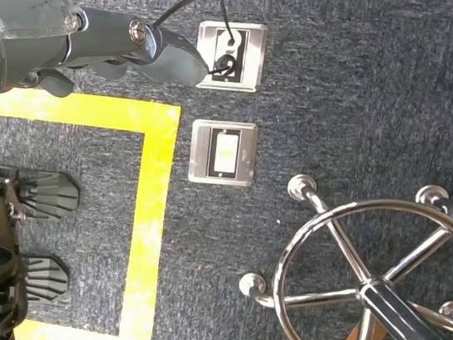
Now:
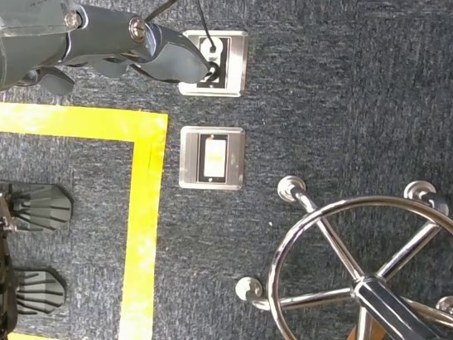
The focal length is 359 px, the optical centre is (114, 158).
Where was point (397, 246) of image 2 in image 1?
[404, 249]
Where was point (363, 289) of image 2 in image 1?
[369, 291]
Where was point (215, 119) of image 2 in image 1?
[228, 113]
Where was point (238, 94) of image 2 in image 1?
[253, 89]
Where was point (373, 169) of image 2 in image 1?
[386, 171]
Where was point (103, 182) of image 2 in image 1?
[112, 172]
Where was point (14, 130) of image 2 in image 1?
[23, 116]
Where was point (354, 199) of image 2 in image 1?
[365, 202]
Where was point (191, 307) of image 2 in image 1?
[194, 300]
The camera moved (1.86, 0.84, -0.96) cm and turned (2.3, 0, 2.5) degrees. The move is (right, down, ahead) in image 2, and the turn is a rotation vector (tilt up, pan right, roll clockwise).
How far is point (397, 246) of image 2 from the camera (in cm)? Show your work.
In image 1: (404, 249)
Lens distortion: too large to triangulate
Depth ≈ 68.2 cm
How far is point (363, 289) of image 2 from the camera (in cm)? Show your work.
In image 1: (369, 291)
Lens distortion: small
Without the rotation = (369, 291) rotated by (-2.3, 0, -2.5) degrees = (379, 296)
Disparity in x = 379 - 363 = 16 px
Pixels from centre = 379 - 114 = 265 px
Depth = (focal length · move right - pixels from centre · move ahead) / disparity = (359 · 1.86 - 265 · (-0.96)) / 16 = (667.74 - (-254.4)) / 16 = 922.14 / 16 = 57.6 cm
